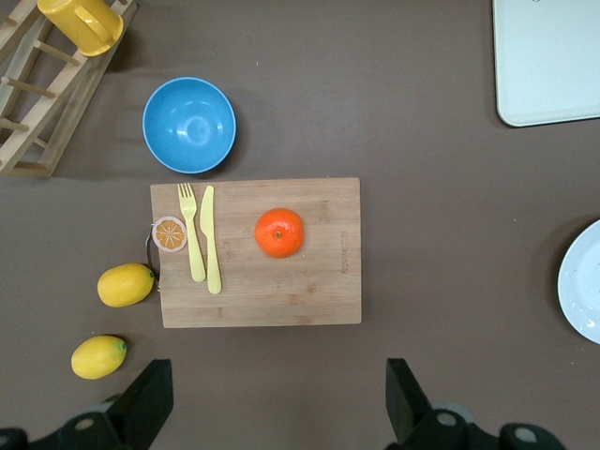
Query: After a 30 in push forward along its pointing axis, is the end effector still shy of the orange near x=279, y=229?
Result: nope
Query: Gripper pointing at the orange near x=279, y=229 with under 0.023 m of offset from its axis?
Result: nope
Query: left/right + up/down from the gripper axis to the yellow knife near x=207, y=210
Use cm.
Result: left: 14.0 cm / up: 5.6 cm
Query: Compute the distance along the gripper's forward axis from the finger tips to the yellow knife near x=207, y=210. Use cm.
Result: 41.2 cm
